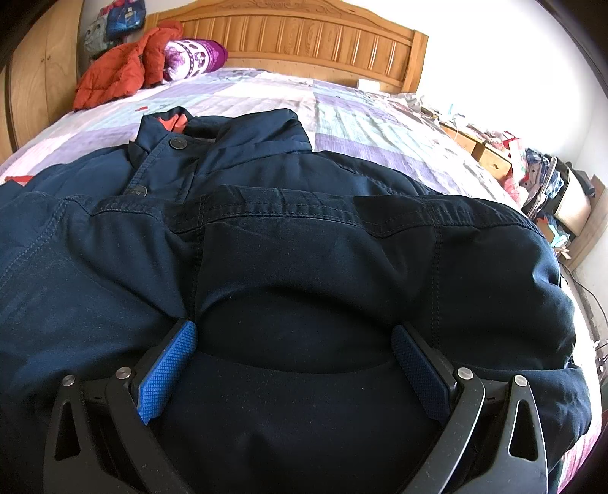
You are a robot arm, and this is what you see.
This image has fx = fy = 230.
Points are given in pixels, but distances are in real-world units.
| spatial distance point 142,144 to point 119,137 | 26.1 cm |
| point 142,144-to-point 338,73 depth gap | 97.3 cm |
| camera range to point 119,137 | 31.0 cm |
